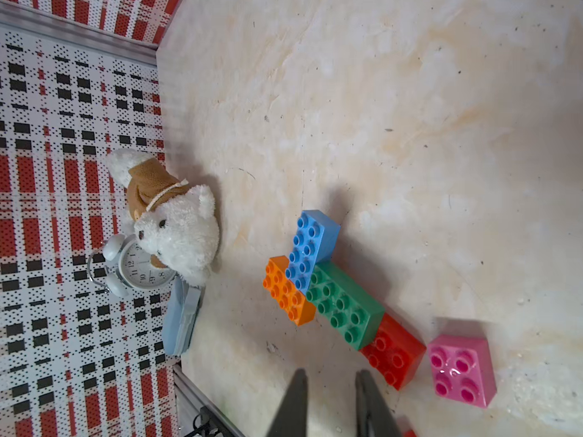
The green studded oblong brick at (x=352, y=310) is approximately 35mm in width.
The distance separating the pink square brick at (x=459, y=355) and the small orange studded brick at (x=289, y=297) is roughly 152mm.
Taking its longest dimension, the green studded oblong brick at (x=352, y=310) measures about 67mm.
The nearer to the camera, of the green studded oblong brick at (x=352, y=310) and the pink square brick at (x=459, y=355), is the pink square brick.
